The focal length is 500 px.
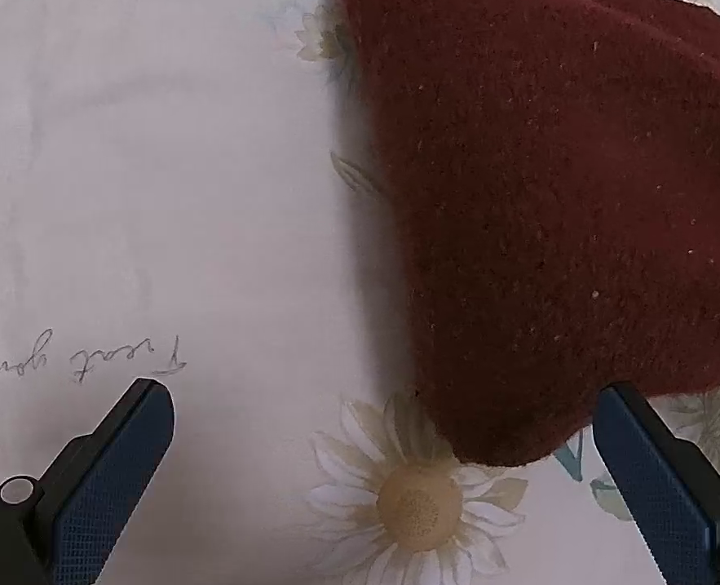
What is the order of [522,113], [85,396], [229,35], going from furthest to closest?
[229,35]
[85,396]
[522,113]

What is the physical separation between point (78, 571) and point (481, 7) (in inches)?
8.26

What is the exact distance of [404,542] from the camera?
0.193 metres

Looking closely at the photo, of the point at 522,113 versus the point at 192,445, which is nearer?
the point at 522,113

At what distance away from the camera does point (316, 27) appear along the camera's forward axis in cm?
21.9

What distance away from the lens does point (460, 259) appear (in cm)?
16.2

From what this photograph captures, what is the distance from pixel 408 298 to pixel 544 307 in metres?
0.070

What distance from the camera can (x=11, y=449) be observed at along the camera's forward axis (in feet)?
0.553

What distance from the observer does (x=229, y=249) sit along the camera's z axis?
198 millimetres

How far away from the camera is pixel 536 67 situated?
0.161 metres

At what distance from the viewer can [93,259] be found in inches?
7.40

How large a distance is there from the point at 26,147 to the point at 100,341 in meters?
0.097

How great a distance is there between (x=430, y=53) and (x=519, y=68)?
0.110 ft

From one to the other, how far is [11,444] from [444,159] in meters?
0.211

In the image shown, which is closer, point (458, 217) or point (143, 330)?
point (458, 217)

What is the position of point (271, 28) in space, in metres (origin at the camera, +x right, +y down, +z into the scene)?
(-0.044, -0.126, 0.215)

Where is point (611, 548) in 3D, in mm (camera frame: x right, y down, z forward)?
(126, 136, 211)

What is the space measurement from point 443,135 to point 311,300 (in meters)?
0.083

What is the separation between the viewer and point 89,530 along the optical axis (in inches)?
2.96

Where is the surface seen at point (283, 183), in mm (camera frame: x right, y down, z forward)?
(-32, -45, 206)

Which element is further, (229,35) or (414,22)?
(229,35)

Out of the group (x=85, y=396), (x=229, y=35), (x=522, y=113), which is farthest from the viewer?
(x=229, y=35)

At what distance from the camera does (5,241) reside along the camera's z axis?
7.08 inches
